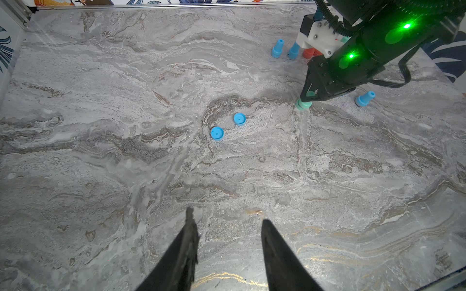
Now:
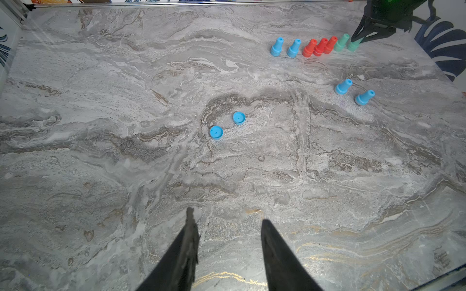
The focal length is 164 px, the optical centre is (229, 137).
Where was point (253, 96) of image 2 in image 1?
[254, 97]
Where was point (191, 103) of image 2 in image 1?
[192, 104]
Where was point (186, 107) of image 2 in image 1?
[187, 108]
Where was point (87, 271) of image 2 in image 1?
[88, 271]
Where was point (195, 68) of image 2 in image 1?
[196, 70]
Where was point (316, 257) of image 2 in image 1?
[316, 258]
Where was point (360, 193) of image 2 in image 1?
[361, 194]
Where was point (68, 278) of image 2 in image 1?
[69, 278]
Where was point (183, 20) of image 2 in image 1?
[184, 21]
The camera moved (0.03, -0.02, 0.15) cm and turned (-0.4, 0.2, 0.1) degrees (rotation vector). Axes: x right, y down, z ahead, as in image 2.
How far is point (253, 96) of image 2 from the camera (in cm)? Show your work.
Match in image 1: (254, 97)
Lens distortion: small
With the camera's turn undone = (254, 97) rotated by (0.4, -0.2, -0.1) degrees = (253, 96)
Shift in x = 253 - 253 = 0 px, too small to triangulate
Estimated depth ≈ 37.7 cm
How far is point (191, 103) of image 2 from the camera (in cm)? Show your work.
Match in image 1: (192, 104)
Lens distortion: small
With the camera's turn undone = (192, 104) rotated by (0.4, -0.2, -0.1) degrees = (191, 103)
Shift in x = 191 - 191 = 0 px, too small to triangulate
Estimated depth ≈ 35.2 cm
